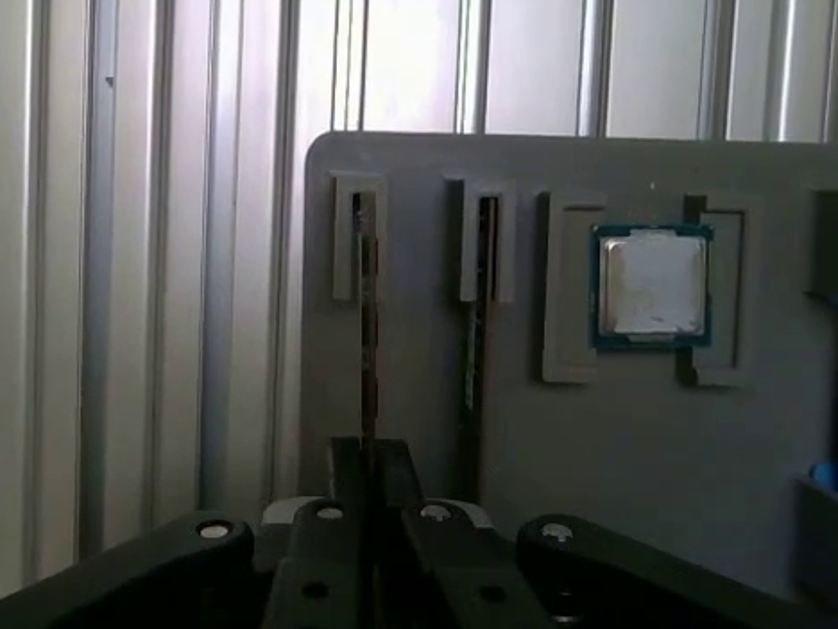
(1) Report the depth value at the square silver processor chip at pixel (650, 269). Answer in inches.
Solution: 8.2 in.
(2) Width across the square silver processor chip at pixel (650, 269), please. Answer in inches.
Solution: 1.3 in.
